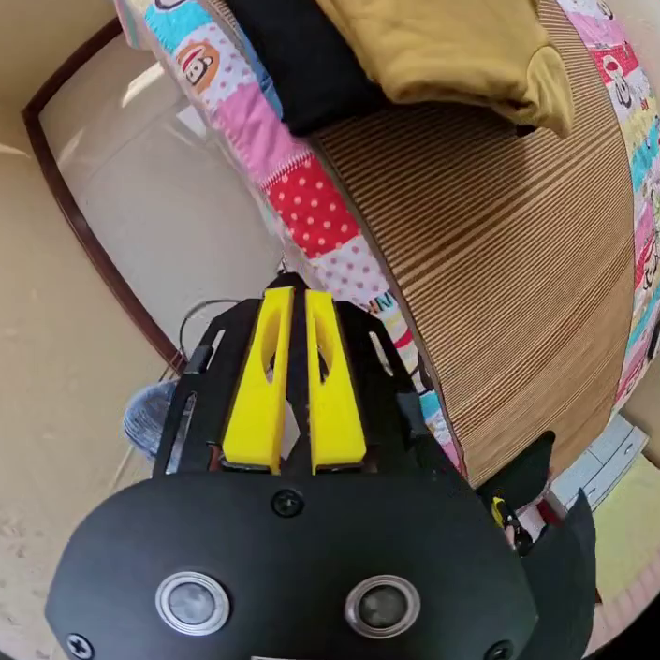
**Question:** How much more distant from the viewpoint is the striped bamboo mat at pixel (x=502, y=232) than the colourful patchwork sheet at pixel (x=296, y=185)? Give it in m.
**Answer:** around 0.075m

**Question:** Distance, the striped bamboo mat at pixel (x=502, y=232) to the colourful patchwork sheet at pixel (x=296, y=185)? Give it in m.
**Answer:** around 0.344m

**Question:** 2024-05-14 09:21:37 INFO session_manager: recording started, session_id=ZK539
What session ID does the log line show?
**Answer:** The session ID in the log line is ZK539.

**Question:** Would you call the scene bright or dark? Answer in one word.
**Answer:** Bright

**Question:** Work out how far pixel (x=108, y=146) is from the camera's viewpoint. Give it in m.
**Answer:** around 0.651m

**Question:** camera to pixel (x=176, y=356) distance pls
Give it in m.
**Answer:** around 1.018m

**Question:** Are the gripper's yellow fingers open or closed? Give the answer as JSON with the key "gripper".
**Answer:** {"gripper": "open"}

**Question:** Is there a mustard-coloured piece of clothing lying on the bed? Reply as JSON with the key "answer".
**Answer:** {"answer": "yes"}

